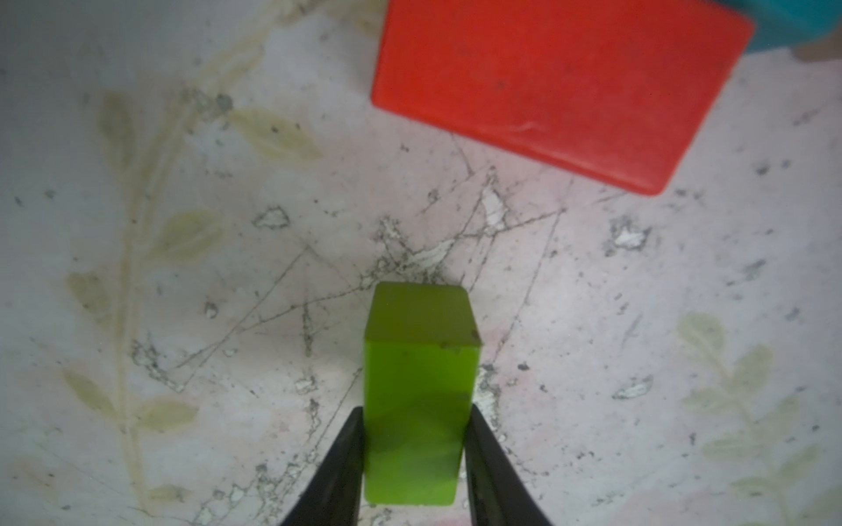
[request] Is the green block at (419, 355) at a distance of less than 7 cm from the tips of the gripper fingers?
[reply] yep
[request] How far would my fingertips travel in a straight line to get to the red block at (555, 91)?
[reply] ~0.092 m
